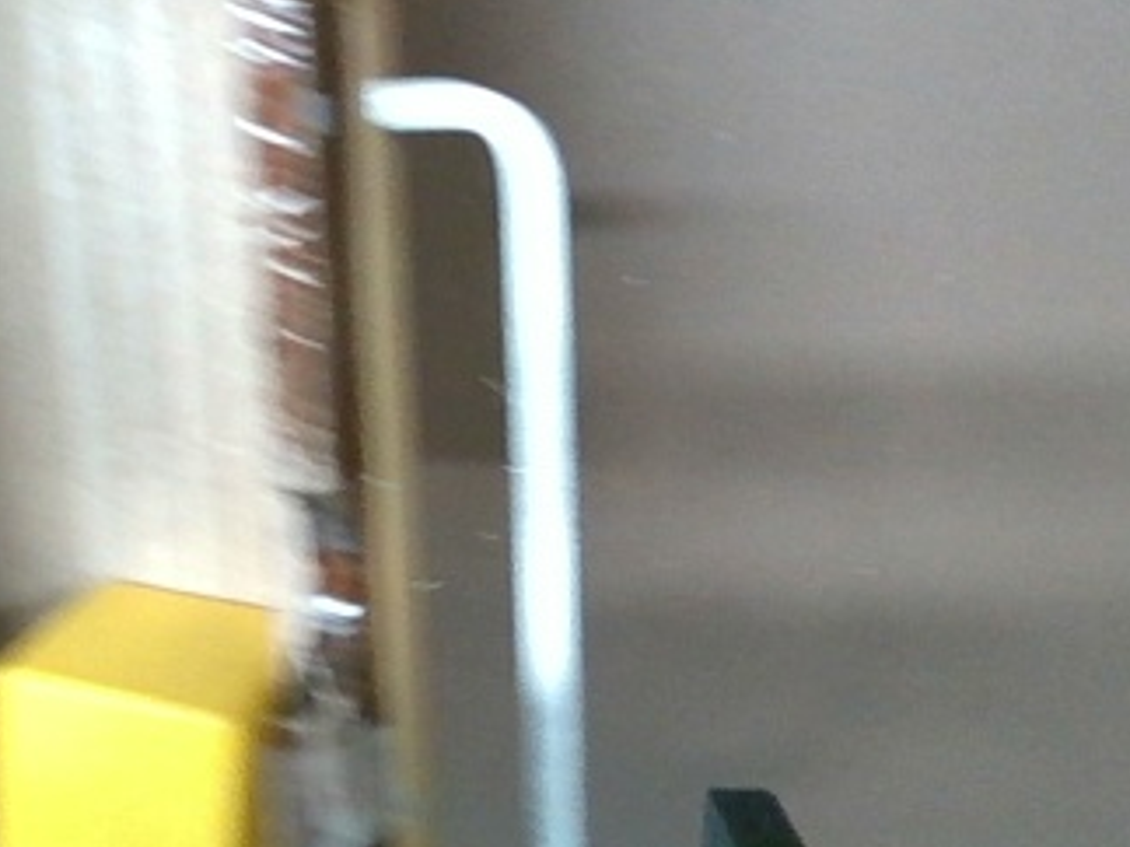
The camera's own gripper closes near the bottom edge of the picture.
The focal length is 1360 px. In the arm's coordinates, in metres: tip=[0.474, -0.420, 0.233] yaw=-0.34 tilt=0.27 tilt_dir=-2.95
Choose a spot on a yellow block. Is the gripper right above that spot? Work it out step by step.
Yellow block: pixel (131, 757)
Going straight down, the gripper lands at: (430, 580)
Gap right in the image ~ -0.051 m
Gap up in the image ~ -0.032 m
Image right, in the arm's axes = (cos(yaw), sin(yaw)) = (cos(-0.34), sin(-0.34)) = (0.943, -0.333)
Image up, in the arm's axes = (-sin(yaw), cos(yaw)) = (0.333, 0.943)
Move = gap right * image right + gap up * image up = -0.051 * (0.943, -0.333) + (-0.032) * (0.333, 0.943) = (-0.059, -0.013) m
Goal = tip + move = (0.474, -0.420) + (-0.059, -0.013) = (0.415, -0.433) m
Length of the move = sqrt((-0.059)**2 + (-0.013)**2) = 0.060 m
Lined up (within 0.02 m)? 0.060 >= 0.02, so no
